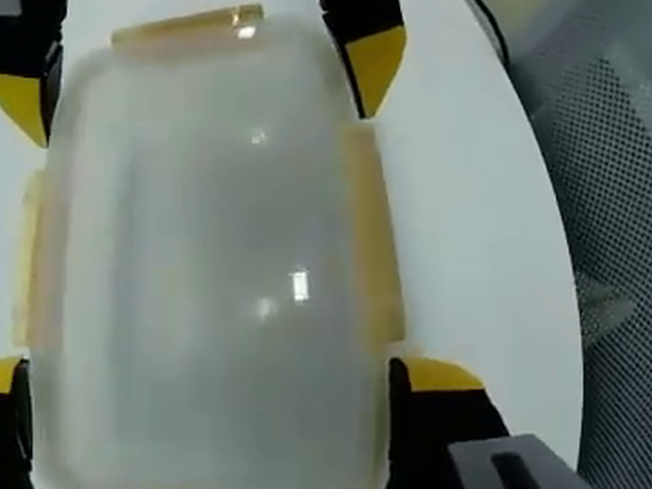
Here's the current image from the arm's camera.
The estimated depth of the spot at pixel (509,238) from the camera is 0.183 meters.
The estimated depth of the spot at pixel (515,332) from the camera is 0.173 meters.
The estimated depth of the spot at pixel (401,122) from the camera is 0.195 meters.
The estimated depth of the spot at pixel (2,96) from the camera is 0.082 meters.
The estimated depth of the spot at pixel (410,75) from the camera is 0.202 meters.
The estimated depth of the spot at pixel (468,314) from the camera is 0.174 meters.
